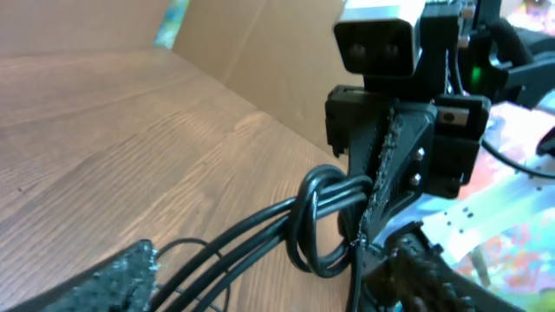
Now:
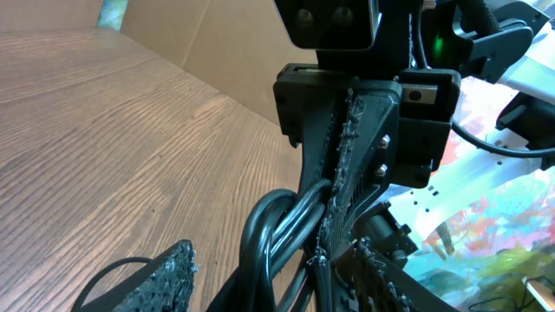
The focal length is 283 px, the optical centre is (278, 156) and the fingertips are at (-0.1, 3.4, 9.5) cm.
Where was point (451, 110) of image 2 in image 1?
[481, 131]
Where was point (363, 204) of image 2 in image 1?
[398, 207]
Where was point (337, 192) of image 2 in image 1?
[378, 190]
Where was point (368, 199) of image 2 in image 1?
[403, 203]
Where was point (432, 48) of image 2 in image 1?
[469, 76]
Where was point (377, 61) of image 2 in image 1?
[416, 86]
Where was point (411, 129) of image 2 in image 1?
[444, 146]
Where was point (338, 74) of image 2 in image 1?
[381, 96]
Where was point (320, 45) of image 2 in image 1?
[368, 71]
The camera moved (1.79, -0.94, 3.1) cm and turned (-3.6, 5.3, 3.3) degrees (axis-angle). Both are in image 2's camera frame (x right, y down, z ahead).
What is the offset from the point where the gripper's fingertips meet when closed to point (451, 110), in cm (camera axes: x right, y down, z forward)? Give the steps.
In image 1: (481, 131)
Lens distortion: small
Without the rotation = (481, 131) rotated by (3.6, -5.3, -3.3) degrees = (443, 105)
Shift in x = 443 - 451 = -8 px, too small to triangulate
Estimated depth: about 14.5 cm
Right of the camera = (x - centre x) * depth / focal length = (451 - 278) * 14.5 / 283 = 8.9 cm
Down from the camera = (y - centre y) * depth / focal length = (110 - 156) * 14.5 / 283 = -2.4 cm
Offset = (right, down, depth) - fingertips = (8.9, -2.4, 14.5) - (-0.1, 3.4, 9.5) = (9.0, -5.8, 5.0) cm
Between the fingers? no
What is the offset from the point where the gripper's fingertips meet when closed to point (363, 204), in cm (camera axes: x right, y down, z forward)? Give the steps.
In image 1: (398, 207)
Lens distortion: small
Without the rotation = (398, 207) rotated by (3.6, -5.3, -3.3) degrees = (369, 181)
Shift in y = 181 - 204 = -23 px
Pixels from centre = 181 - 156 = 25 px
Depth = (focal length * move down - pixels from centre * move ahead) / shift = (283 * (-0.94) - 25 * 3.1) / (-23) = (-266.02 - 77.5) / (-23) = -343.52 / (-23) = 14.9 cm
Right of the camera = (x - centre x) * depth / focal length = (363 - 278) * 14.9 / 283 = 4.5 cm
Down from the camera = (y - centre y) * depth / focal length = (204 - 156) * 14.9 / 283 = 2.5 cm
Offset = (right, down, depth) - fingertips = (4.5, 2.5, 14.9) - (-0.1, 3.4, 9.5) = (4.6, -0.9, 5.4) cm
Between the fingers? no
